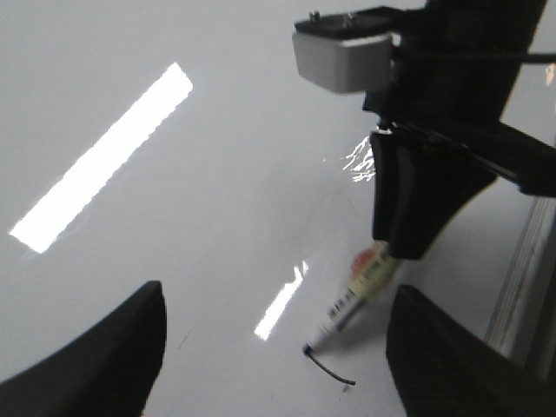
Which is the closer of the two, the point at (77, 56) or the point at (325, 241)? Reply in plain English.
Going with the point at (325, 241).
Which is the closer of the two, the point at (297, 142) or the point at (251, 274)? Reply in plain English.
Going with the point at (251, 274).
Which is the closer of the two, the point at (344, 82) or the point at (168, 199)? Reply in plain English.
Going with the point at (344, 82).
